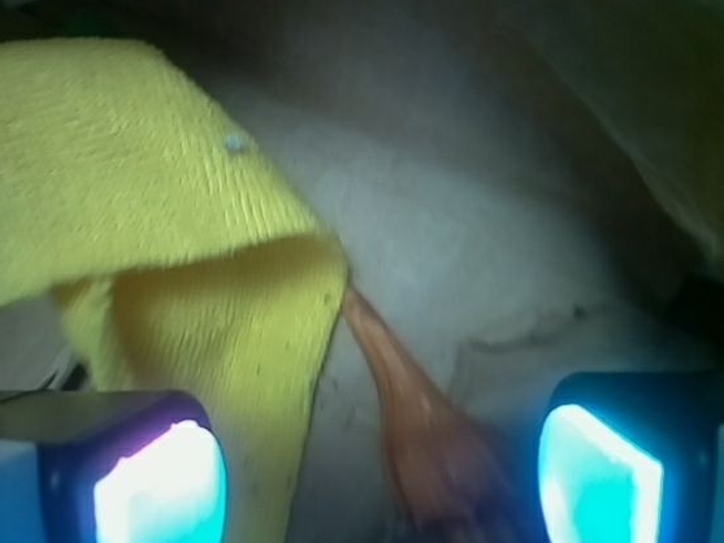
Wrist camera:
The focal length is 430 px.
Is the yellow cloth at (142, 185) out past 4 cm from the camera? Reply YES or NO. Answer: YES
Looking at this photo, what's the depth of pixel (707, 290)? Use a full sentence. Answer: Pixel (707, 290) has a depth from the camera of 11.0 cm.
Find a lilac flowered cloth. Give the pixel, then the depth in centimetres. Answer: The camera can't see the lilac flowered cloth from here.
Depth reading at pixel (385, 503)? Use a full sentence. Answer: Pixel (385, 503) appears at a camera distance of 12.1 cm.
